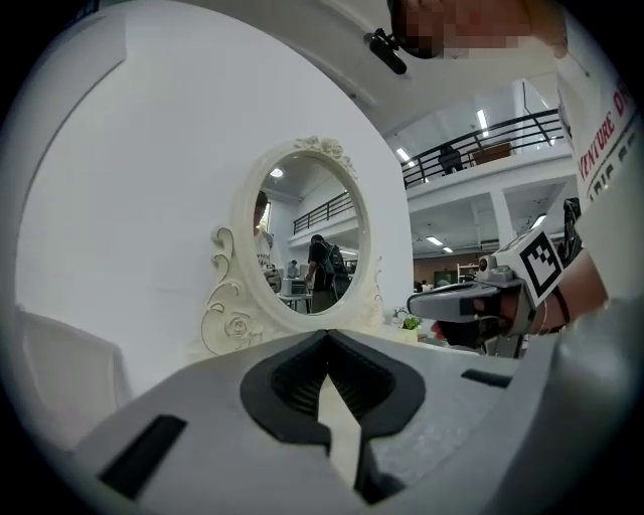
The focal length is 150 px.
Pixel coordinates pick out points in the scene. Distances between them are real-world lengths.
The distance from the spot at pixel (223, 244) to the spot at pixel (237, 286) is 101mm.
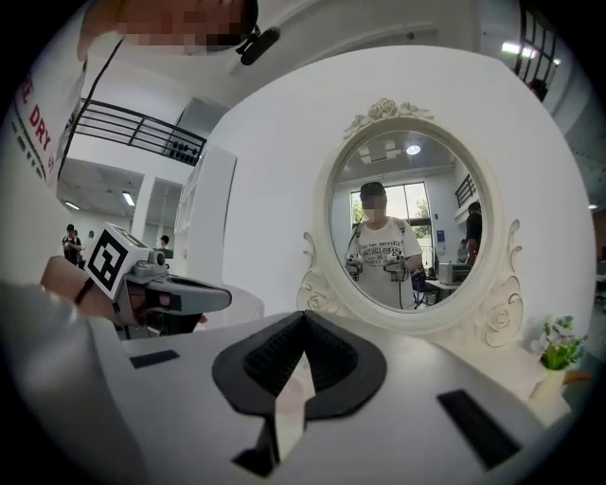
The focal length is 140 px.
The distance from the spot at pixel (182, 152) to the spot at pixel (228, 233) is 3459mm.
